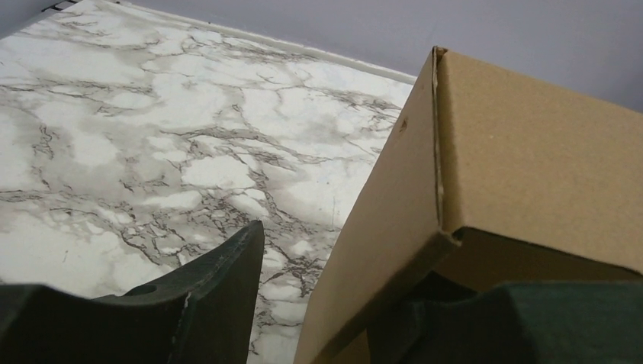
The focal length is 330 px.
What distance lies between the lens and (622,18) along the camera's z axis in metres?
0.41

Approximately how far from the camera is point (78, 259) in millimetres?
209

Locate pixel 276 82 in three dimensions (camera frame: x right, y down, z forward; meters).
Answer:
(-0.054, -0.118, 0.396)

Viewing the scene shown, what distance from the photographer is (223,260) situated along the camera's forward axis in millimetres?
97

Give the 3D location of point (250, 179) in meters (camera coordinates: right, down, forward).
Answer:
(-0.061, -0.002, 0.285)

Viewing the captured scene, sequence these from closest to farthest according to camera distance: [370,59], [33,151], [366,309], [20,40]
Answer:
1. [366,309]
2. [33,151]
3. [20,40]
4. [370,59]

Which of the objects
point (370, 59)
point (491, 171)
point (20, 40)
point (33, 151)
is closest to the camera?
point (491, 171)

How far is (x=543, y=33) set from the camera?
433 mm

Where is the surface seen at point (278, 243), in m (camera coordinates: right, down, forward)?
(-0.032, 0.046, 0.248)

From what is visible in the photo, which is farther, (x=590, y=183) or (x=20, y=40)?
(x=20, y=40)

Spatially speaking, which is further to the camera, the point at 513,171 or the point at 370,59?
the point at 370,59

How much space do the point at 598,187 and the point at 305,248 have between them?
198 millimetres

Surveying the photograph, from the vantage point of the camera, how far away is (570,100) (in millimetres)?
97

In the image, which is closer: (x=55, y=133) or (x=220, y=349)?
(x=220, y=349)

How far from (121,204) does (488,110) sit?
9.83 inches

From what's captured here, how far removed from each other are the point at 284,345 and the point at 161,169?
171 mm

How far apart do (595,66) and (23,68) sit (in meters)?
0.68

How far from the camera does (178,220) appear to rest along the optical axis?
0.797 ft

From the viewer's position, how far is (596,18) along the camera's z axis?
1.349 ft

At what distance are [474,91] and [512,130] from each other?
0.58 inches

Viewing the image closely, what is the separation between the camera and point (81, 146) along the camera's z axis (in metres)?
0.27

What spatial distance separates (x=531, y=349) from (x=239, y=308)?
3.55 inches

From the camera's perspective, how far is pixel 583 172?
0.07 m
